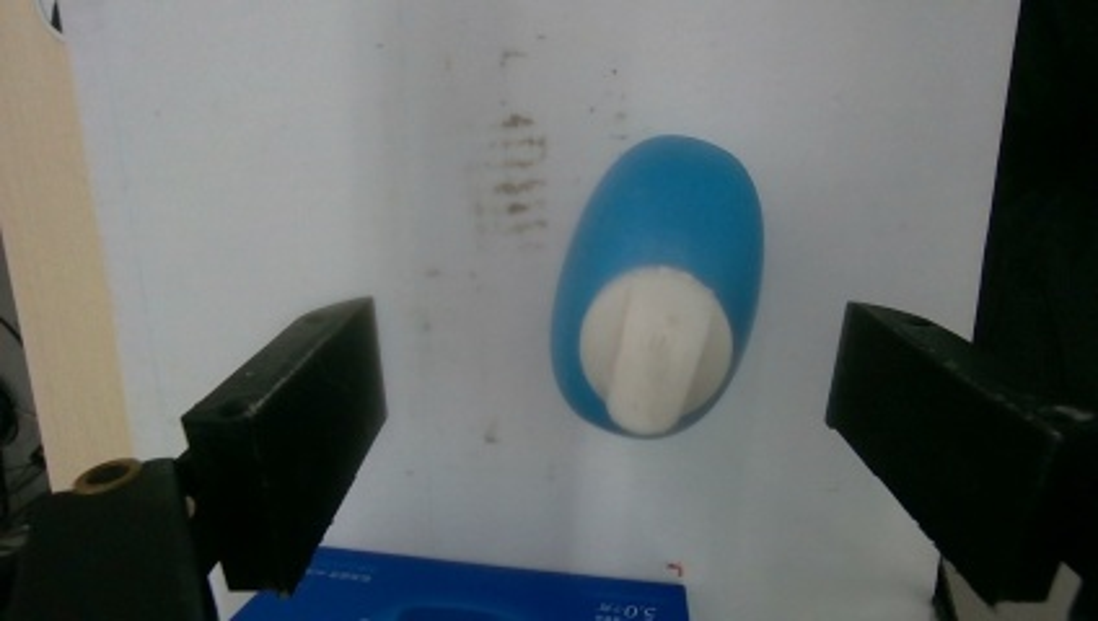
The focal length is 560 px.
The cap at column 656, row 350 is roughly 3.2 cm across.
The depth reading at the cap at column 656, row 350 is 11.2 cm.
